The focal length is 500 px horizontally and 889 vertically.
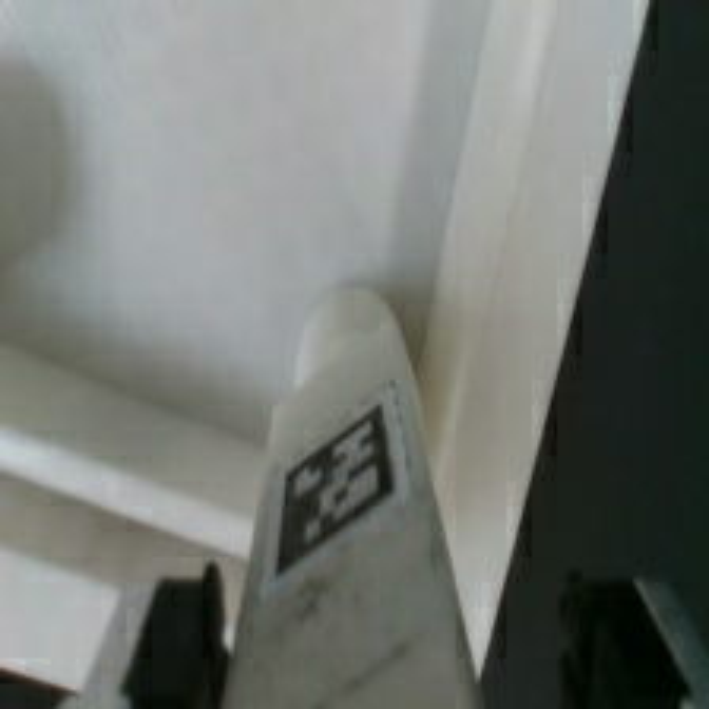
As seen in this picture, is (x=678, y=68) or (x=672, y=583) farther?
(x=672, y=583)

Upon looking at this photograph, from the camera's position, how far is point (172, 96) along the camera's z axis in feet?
0.446

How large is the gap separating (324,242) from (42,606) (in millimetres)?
90

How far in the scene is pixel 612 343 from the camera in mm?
161

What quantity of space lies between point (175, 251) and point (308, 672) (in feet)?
0.324

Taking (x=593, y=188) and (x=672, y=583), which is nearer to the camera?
(x=593, y=188)

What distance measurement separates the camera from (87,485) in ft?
0.417

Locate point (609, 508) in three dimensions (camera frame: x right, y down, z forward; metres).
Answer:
(0.085, 0.031, 0.172)

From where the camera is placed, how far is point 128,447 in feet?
0.441

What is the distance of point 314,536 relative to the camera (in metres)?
0.083

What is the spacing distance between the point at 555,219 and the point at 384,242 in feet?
0.157

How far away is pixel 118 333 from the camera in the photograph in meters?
0.146

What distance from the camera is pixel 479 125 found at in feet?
0.441

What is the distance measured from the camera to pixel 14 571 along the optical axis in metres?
0.124

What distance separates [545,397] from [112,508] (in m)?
0.113

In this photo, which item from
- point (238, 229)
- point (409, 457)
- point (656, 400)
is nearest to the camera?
point (409, 457)

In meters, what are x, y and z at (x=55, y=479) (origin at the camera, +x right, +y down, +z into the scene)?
(-0.077, 0.019, 0.127)

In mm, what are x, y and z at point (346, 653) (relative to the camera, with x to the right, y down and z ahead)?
(-2, 22, 65)

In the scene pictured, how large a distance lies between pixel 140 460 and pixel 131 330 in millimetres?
26

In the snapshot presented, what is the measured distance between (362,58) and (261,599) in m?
0.092

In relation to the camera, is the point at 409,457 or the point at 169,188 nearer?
the point at 409,457

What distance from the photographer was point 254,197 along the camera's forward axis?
0.468ft

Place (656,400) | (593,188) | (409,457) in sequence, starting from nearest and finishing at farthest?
(409,457)
(593,188)
(656,400)
